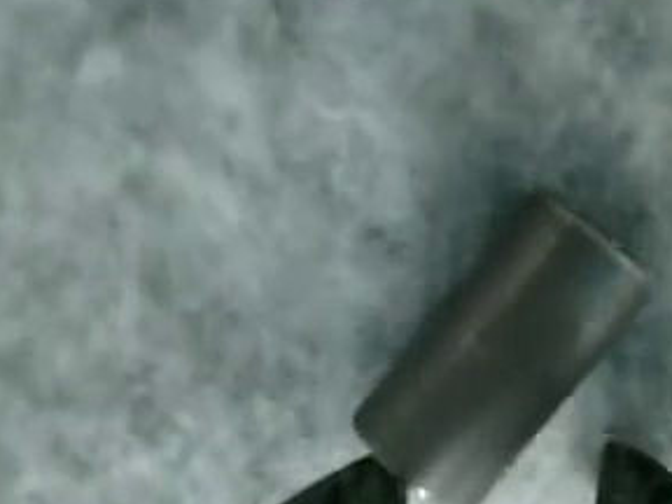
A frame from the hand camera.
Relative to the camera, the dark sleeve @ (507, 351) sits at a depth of 11 cm.
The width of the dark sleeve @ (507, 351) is 2 cm.
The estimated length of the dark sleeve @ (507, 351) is 3 cm.
